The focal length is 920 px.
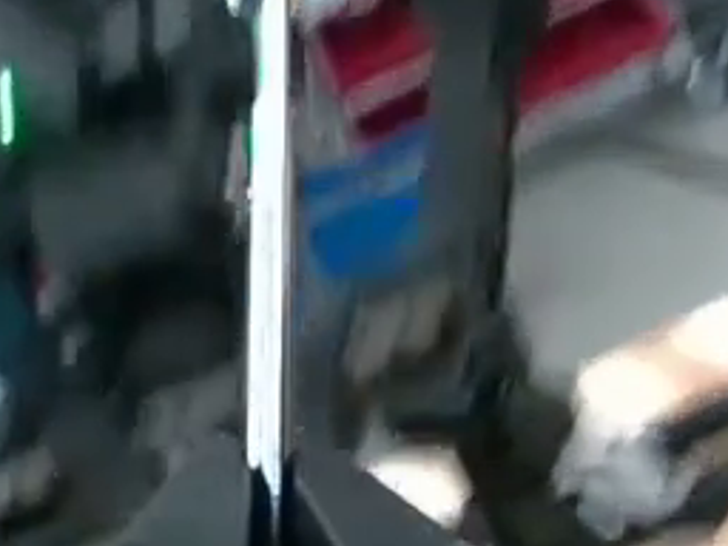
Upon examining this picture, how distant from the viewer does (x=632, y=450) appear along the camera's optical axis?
57.4 cm

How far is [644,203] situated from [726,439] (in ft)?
8.240

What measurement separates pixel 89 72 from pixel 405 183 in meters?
2.164

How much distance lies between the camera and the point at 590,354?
2.374 m

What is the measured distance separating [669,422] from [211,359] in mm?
386

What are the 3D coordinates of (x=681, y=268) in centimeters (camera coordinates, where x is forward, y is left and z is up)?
(256.9, -78.6, 0.7)

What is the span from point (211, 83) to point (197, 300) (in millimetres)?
95

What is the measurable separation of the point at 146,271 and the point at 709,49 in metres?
3.627

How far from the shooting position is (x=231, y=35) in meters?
0.359

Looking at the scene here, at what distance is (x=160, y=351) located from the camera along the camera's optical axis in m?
0.298

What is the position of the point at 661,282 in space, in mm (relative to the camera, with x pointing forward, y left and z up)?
(2546, -732, -29)

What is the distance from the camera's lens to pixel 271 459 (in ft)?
0.310

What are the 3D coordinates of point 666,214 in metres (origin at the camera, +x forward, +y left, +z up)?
(2.881, -0.841, 0.164)

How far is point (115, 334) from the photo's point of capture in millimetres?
293

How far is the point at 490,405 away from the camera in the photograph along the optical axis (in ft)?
1.626

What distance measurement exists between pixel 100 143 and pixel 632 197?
9.478 ft

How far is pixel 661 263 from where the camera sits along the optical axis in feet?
8.651

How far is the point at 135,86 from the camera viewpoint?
0.334 m
